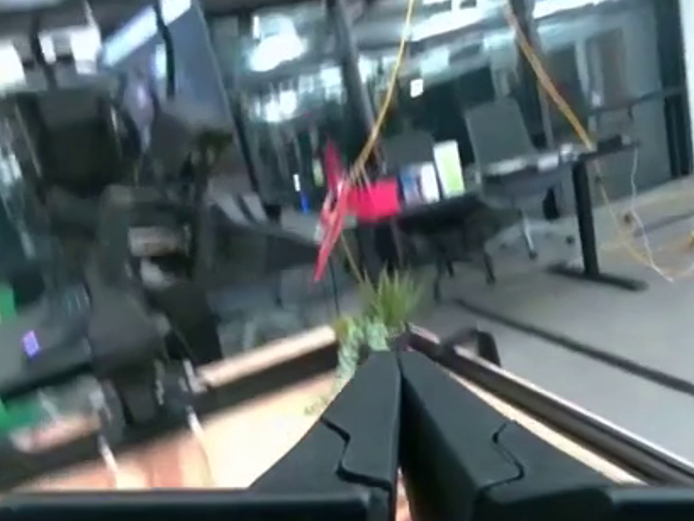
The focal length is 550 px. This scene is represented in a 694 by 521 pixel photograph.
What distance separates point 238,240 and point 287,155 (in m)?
3.686

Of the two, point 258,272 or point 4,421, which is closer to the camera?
point 258,272

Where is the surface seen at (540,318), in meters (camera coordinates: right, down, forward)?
(1.048, 0.313, 2.945)

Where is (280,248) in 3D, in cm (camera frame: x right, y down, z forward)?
(-4.2, -0.7, 35.0)

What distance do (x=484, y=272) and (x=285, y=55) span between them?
80.90 inches

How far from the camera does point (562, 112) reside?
4.589m

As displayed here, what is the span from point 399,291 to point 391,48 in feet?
12.162

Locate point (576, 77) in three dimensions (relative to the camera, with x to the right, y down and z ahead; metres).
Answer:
(1.919, -1.532, 4.597)

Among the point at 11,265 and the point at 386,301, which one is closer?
the point at 386,301

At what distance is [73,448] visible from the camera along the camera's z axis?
0.679 meters

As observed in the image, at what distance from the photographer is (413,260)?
393.8 centimetres

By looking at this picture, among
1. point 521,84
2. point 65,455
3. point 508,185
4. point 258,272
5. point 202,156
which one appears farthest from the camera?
point 521,84

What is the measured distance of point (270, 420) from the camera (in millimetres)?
673

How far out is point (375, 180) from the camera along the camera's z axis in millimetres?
2602

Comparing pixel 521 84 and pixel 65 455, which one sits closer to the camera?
pixel 65 455

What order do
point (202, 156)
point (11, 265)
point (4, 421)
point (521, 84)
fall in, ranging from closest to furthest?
1. point (202, 156)
2. point (4, 421)
3. point (11, 265)
4. point (521, 84)

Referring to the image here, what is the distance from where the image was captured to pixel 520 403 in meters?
0.566

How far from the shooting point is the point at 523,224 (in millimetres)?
4261

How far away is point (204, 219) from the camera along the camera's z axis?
13.59 inches

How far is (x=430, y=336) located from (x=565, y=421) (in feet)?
0.865

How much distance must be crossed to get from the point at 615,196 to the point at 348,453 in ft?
14.580

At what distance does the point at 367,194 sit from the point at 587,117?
3.083 meters

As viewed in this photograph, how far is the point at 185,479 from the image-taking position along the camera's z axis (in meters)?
0.583
